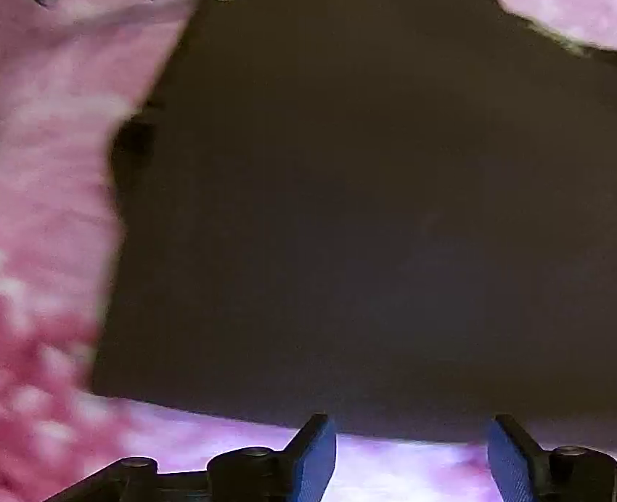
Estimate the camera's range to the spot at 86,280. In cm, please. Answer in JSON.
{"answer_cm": 23.8}
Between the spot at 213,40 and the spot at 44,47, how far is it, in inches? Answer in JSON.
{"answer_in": 4.1}
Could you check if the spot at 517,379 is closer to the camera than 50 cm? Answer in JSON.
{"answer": true}
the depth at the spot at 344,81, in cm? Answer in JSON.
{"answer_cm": 30.8}
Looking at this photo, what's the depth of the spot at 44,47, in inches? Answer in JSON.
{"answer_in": 10.8}
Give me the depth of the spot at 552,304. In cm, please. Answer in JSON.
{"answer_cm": 28.7}
